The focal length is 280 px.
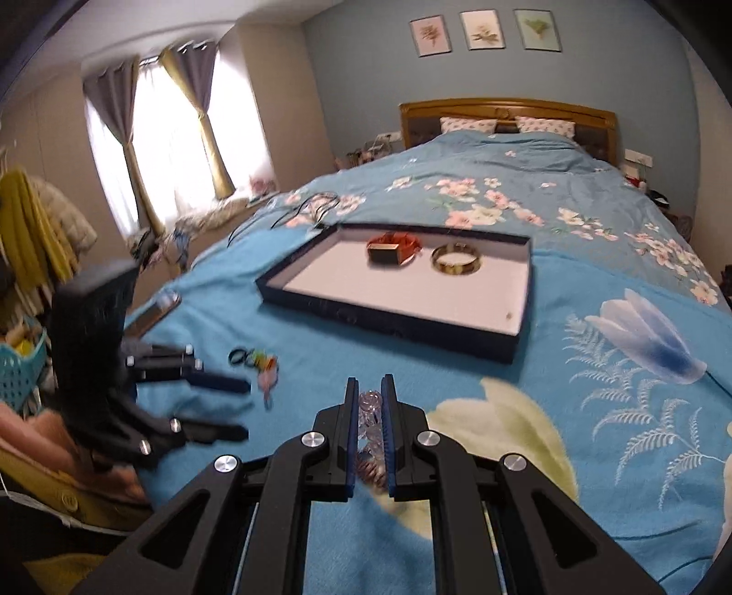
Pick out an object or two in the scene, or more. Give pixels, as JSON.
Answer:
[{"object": "clear bead bracelet", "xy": [368, 405]}, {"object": "blue basket", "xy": [21, 366]}]

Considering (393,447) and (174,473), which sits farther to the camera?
(174,473)

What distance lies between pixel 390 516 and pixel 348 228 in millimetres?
398

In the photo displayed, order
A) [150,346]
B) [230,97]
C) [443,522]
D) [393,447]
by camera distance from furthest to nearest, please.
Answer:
[230,97] → [150,346] → [393,447] → [443,522]

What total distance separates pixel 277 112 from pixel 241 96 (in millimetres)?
410

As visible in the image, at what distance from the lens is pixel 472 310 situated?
0.258 m

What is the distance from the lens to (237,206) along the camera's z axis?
2084 millimetres

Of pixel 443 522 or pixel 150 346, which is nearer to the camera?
pixel 443 522

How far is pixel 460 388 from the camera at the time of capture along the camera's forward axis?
195mm

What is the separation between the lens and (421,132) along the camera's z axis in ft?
6.456

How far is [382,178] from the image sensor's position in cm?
110.1

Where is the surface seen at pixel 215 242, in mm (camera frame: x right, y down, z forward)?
(-1234, -601, 1985)

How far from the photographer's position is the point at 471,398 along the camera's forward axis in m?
0.186

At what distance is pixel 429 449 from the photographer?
0.242 feet

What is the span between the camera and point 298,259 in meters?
0.383

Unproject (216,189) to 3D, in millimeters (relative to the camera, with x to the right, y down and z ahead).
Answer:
(-1418, -1191, 2163)

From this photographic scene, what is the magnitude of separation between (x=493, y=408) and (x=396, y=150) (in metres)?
2.638

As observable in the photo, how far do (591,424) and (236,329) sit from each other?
0.360 meters
